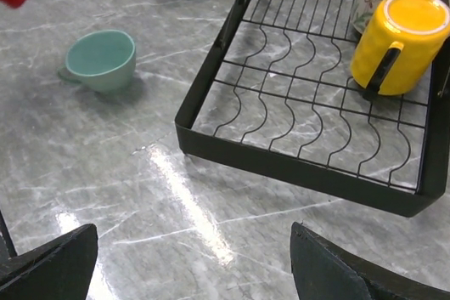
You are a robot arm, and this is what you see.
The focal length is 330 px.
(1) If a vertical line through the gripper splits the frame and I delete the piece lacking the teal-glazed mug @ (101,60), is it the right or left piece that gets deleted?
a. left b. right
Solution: b.
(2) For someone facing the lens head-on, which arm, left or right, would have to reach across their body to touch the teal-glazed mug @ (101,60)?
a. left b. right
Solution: a.
